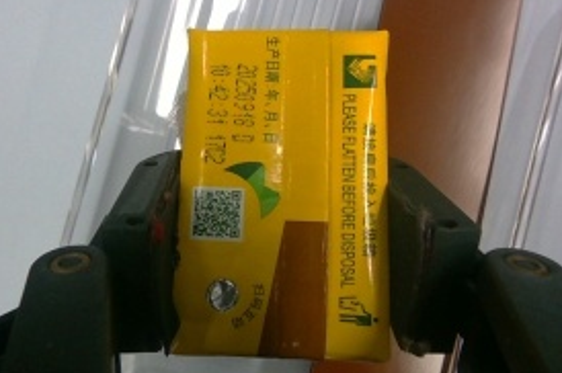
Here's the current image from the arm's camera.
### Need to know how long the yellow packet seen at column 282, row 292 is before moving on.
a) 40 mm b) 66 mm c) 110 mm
b

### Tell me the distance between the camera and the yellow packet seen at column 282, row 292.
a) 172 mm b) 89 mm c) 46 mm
b

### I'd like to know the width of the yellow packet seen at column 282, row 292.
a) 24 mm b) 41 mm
b

